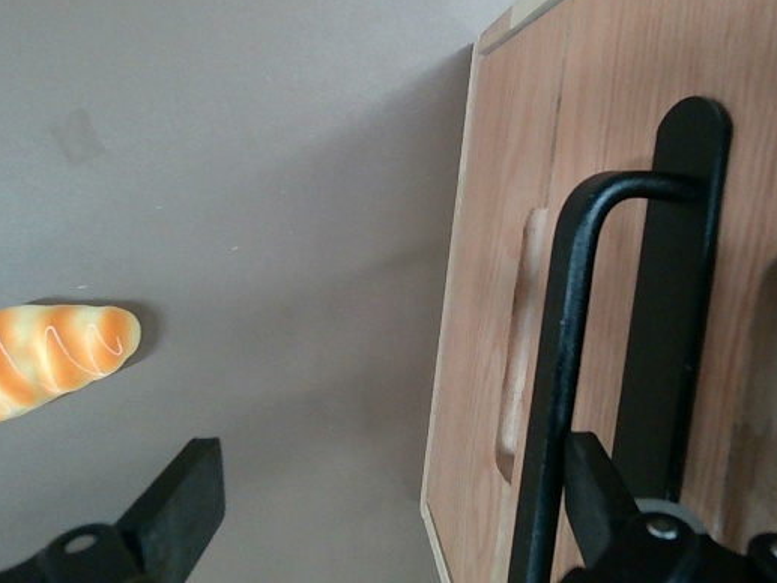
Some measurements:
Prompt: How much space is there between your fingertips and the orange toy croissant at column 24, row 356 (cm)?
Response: Close to 27.9 cm.

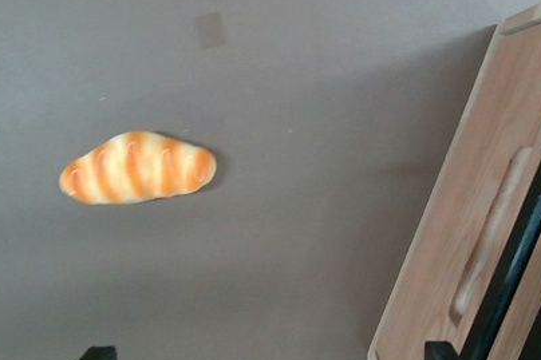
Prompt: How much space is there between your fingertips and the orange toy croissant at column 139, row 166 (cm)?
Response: Close to 31.4 cm.

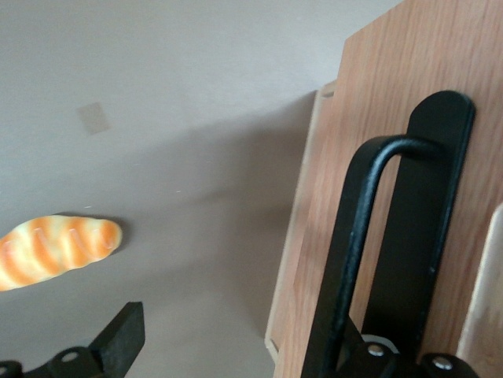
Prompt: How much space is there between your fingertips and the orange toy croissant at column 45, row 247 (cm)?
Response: Close to 22.3 cm.

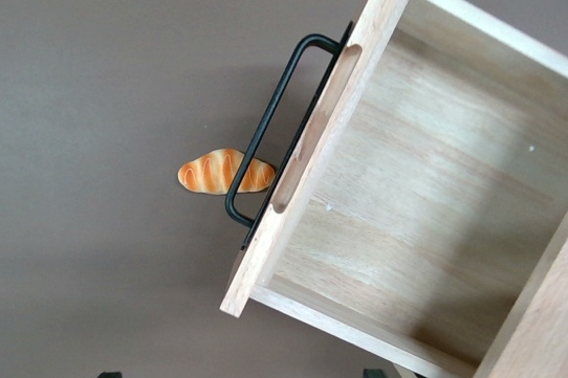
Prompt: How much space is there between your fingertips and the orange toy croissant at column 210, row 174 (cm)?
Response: Close to 42.1 cm.

